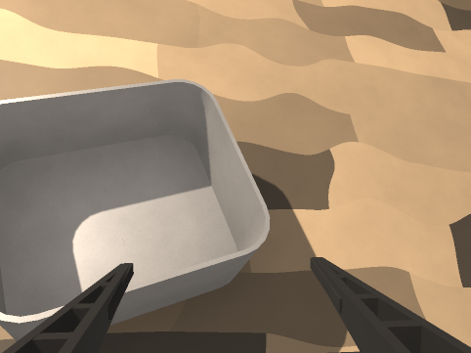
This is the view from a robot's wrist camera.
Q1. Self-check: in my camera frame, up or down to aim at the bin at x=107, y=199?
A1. up

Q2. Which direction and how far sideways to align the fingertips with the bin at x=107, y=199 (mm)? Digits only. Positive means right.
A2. -69

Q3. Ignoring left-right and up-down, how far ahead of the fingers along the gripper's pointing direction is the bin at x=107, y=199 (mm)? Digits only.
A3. 86

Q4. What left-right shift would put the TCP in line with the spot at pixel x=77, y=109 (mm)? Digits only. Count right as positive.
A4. -81

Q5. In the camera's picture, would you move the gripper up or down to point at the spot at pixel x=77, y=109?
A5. up

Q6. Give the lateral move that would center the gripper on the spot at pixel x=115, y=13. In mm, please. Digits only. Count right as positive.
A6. -86

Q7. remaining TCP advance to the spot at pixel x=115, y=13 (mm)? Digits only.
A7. 201

